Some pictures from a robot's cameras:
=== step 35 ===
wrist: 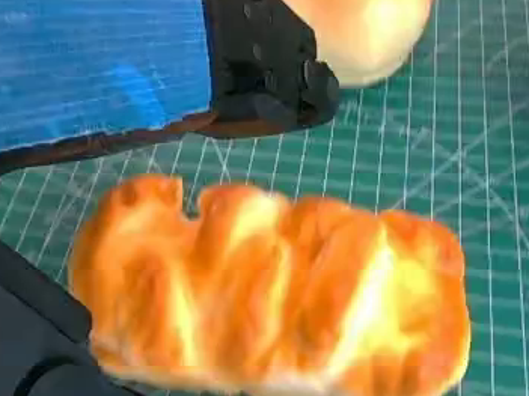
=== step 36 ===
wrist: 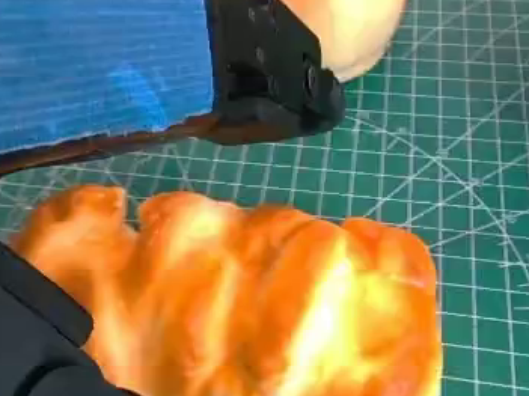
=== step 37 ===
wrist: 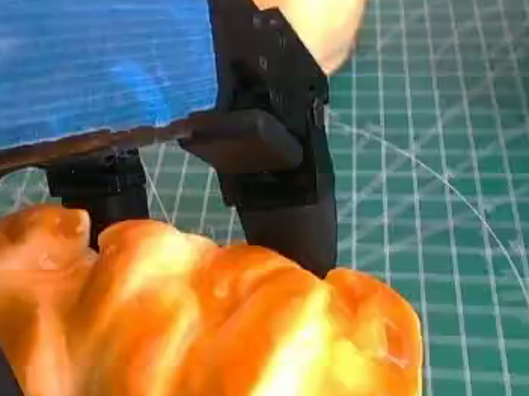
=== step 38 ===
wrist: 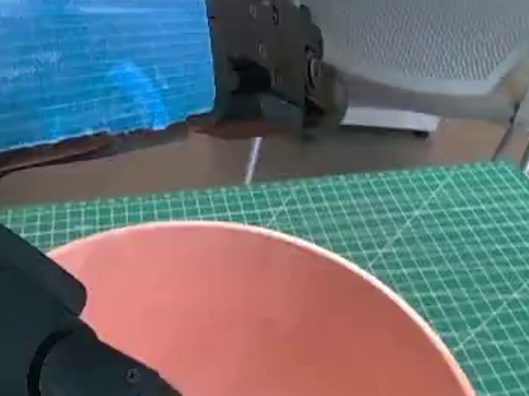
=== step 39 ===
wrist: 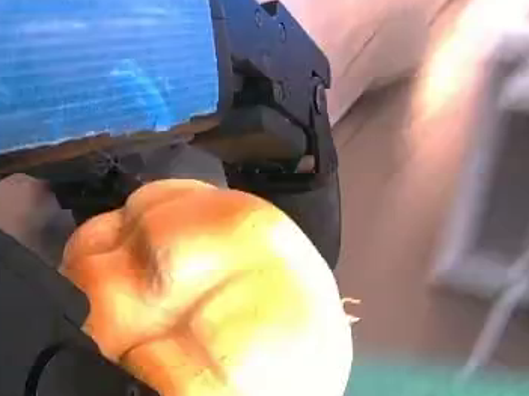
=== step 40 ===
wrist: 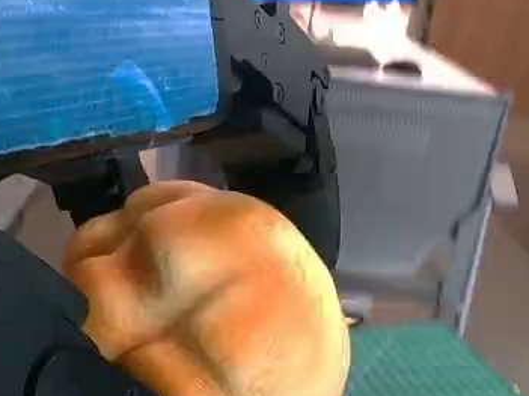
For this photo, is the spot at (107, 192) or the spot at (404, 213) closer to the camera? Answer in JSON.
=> {"result": "spot at (107, 192)"}
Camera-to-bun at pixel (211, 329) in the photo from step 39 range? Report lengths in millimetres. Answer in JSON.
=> {"result_mm": 104}
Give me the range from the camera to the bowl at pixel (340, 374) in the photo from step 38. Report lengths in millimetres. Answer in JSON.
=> {"result_mm": 247}
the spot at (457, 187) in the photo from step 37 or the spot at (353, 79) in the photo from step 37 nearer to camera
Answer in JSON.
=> {"result": "spot at (457, 187) in the photo from step 37"}
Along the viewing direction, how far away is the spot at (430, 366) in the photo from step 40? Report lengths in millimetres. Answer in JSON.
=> {"result_mm": 465}
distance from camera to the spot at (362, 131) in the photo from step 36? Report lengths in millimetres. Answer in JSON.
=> {"result_mm": 219}
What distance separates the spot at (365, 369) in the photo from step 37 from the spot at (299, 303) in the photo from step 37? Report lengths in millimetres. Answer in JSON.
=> {"result_mm": 19}
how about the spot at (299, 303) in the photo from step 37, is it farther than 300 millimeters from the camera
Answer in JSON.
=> {"result": false}
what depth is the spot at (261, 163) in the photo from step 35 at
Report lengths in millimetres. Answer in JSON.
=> {"result_mm": 231}
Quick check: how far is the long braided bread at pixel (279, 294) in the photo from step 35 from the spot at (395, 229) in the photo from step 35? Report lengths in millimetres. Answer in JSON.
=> {"result_mm": 40}
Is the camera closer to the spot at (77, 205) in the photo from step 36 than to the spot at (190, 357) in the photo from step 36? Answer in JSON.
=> {"result": false}
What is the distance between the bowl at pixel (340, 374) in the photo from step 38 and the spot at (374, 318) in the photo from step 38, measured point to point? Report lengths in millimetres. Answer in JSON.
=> {"result_mm": 30}
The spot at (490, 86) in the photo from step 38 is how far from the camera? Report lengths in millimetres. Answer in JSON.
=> {"result_mm": 1004}
